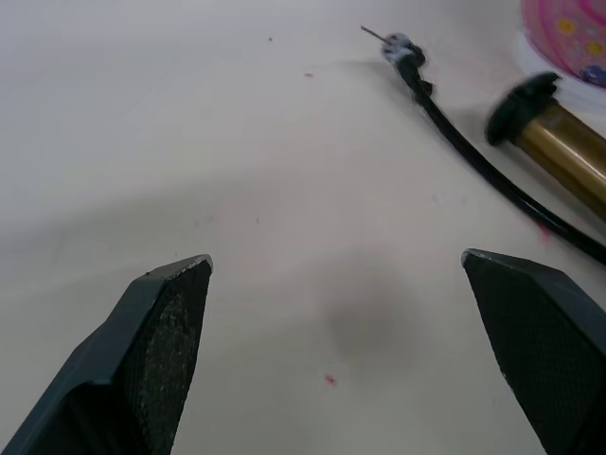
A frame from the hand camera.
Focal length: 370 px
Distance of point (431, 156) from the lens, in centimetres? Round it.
It's roughly 21 cm from the lens.
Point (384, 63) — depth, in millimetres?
It's 258 mm away.
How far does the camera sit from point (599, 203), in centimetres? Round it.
Maybe 19 cm.
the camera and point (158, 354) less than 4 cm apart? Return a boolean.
false
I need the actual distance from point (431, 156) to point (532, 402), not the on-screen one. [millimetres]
I get 160 mm.
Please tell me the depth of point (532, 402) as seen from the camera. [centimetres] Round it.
Depth: 7 cm.
